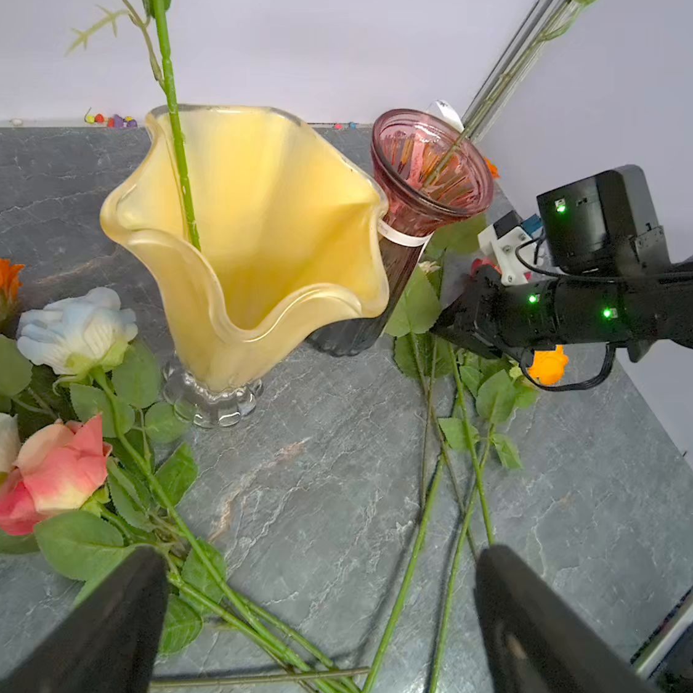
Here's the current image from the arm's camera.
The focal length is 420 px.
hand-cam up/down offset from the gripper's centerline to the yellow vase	0.026 meters up
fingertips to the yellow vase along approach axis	0.210 meters
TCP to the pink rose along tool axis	0.142 meters
